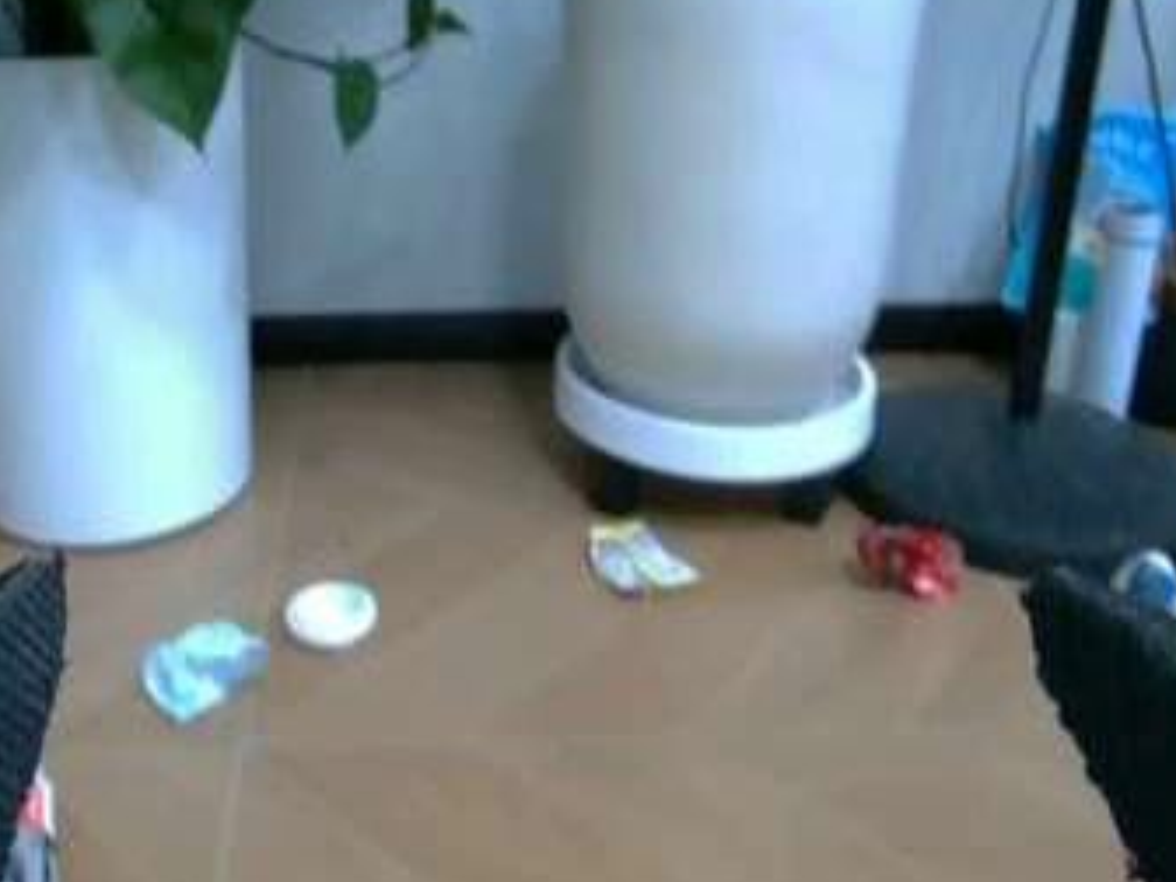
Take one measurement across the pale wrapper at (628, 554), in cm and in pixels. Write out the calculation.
Real span: about 10.5 cm
Opposite edges: (586, 554), (680, 554)
Apparent span = 680 - 586 = 94 px
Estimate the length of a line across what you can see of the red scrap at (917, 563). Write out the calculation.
Real span: about 10.6 cm
Opposite edges: (857, 551), (960, 572)
Apparent span = sqrt((960 - 857)^2 + (572 - 551)^2) = 105 px
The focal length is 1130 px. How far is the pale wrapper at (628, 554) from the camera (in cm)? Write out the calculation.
Depth = focal length * real span / apparent span = 1130 * 10.5 / 94 = 126.2 cm
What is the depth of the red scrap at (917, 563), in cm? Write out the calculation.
Depth = focal length * real span / apparent span = 1130 * 10.6 / 105 = 114.1 cm
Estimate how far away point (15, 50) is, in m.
1.33
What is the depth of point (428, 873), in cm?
90.1
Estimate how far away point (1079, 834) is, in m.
0.92
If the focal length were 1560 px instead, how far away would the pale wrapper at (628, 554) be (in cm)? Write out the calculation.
Depth = focal length * real span / apparent span = 1560 * 10.5 / 94 = 174.3 cm
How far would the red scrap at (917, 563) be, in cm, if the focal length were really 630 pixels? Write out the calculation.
Depth = focal length * real span / apparent span = 630 * 10.6 / 105 = 63.6 cm
